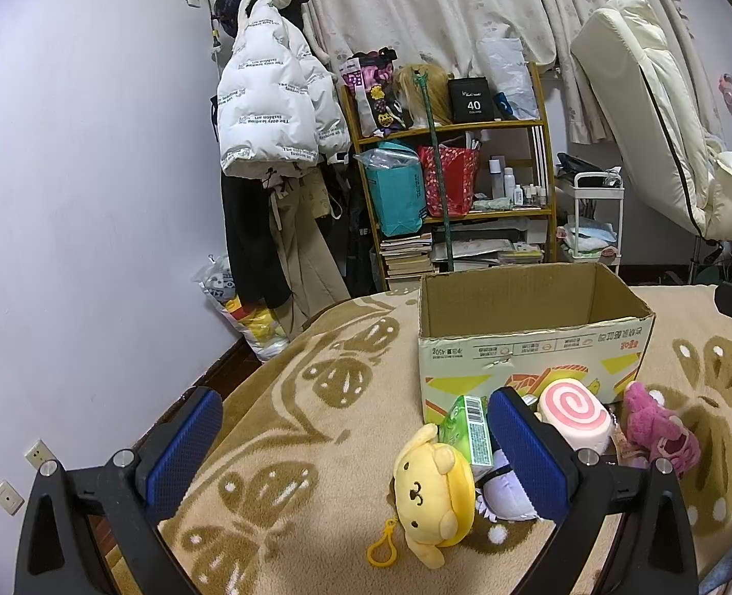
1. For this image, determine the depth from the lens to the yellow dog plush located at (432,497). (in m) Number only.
0.187
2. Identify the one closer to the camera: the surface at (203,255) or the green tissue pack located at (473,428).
green tissue pack located at (473,428)
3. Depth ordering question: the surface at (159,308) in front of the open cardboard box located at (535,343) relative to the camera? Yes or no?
no
